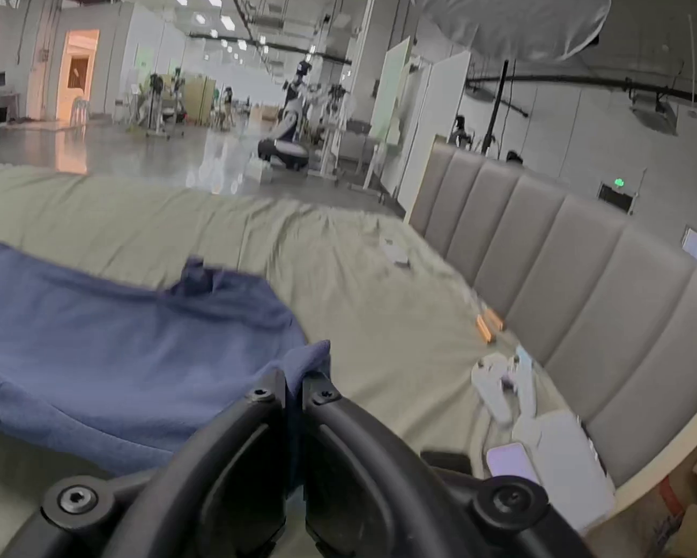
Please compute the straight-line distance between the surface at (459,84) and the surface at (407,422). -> 2.81 m
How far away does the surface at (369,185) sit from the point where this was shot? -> 4.25 m
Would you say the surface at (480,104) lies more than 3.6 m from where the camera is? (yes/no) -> yes
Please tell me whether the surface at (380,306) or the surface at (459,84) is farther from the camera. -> the surface at (459,84)
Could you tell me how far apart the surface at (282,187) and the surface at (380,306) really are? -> 2.76 m
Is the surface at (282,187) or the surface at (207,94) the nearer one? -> the surface at (282,187)
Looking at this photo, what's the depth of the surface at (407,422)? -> 0.38 m
